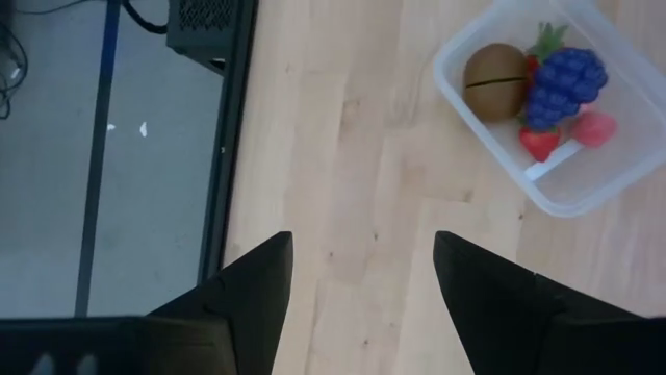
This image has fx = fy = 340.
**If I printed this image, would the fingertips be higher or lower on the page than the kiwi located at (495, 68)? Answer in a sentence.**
In the image, the fingertips appear lower than the kiwi located at (495, 68).

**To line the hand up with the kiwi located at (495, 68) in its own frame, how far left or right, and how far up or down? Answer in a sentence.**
In the end effector's frame, pointing the fingers straight at the kiwi located at (495, 68) calls for a shift of 12.0 centimetres to the right and 5.6 centimetres up.

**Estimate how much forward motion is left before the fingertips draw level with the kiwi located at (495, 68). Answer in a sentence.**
Only counting the approach direction, the kiwi located at (495, 68) is forward of the fingertip plane by 19.6 centimetres.

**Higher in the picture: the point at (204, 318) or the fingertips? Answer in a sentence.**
The fingertips are higher in the picture.

